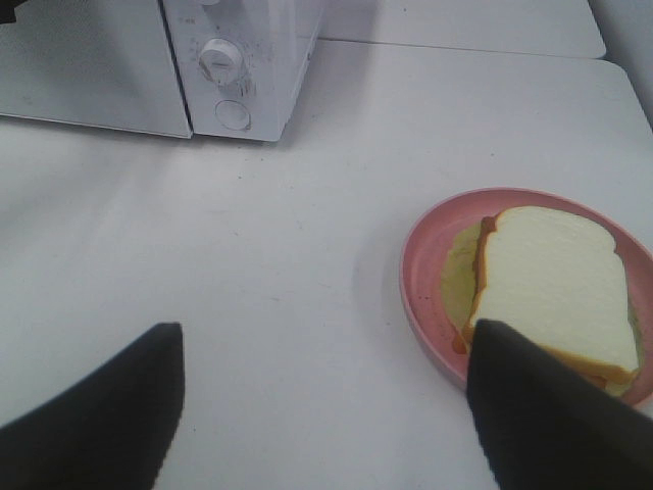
gripper line to the round white knob at pixel 220,58, vertical (wrist cam) (inches; count up as positive)	+1.9
approach-axis distance from the gripper tips to the round pink plate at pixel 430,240 (inches)	11.9
fingertip-to-microwave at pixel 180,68 displacement (inches; use signs: + is right and up and forward)	(-5.1, +1.5, +15.9)
